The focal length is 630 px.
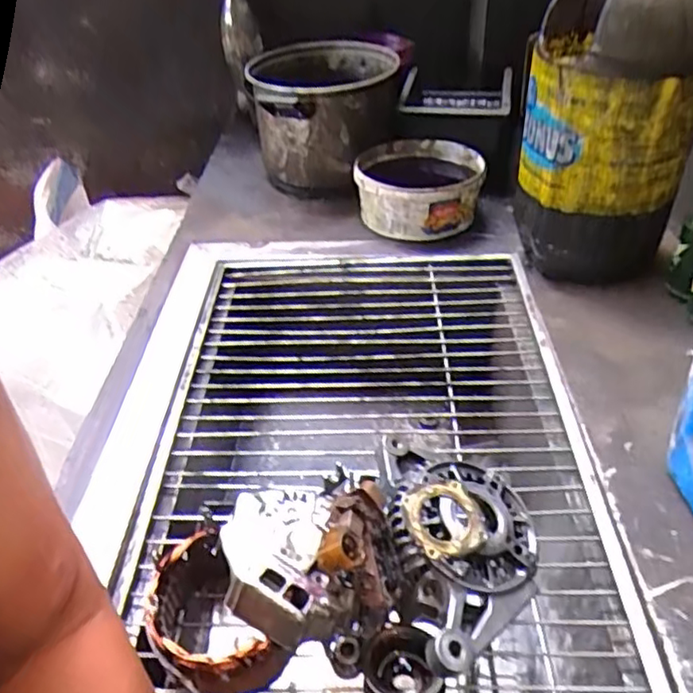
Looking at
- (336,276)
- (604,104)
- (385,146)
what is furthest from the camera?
(385,146)

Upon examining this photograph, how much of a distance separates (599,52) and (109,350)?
2.627ft

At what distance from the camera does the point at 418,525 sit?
1.510ft

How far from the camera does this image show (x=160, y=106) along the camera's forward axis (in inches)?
55.79

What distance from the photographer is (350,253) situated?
90.4 cm

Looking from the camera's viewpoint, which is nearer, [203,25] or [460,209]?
[460,209]

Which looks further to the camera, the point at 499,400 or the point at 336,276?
the point at 336,276

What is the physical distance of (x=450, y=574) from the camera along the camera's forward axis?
1.457 feet

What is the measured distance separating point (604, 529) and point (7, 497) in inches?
18.81

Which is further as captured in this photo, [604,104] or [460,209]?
[460,209]

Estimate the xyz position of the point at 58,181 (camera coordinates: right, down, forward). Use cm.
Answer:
(-65.5, -37.5, 142.9)

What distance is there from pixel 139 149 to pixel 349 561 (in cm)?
129.5

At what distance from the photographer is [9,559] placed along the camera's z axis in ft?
1.04

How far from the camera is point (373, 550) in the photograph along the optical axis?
448 millimetres

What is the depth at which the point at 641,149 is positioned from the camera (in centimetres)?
67.6

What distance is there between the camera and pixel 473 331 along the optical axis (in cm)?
77.5

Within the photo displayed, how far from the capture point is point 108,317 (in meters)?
1.05

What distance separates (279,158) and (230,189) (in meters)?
0.16

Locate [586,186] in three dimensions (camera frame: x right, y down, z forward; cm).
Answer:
(27.4, -18.3, 71.7)

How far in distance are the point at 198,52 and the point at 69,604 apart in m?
1.25

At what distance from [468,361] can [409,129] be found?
0.46 m

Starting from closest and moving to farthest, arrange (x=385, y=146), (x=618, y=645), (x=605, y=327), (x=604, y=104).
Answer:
(x=618, y=645) < (x=604, y=104) < (x=605, y=327) < (x=385, y=146)

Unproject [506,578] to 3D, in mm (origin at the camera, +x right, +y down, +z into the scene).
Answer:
(117, 169, 457)
